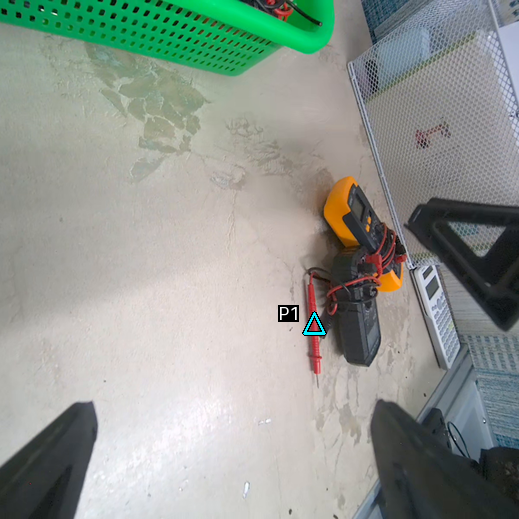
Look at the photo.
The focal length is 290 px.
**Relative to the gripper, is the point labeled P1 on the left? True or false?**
False

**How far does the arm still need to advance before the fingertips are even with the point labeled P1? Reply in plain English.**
Still 7.2 inches.

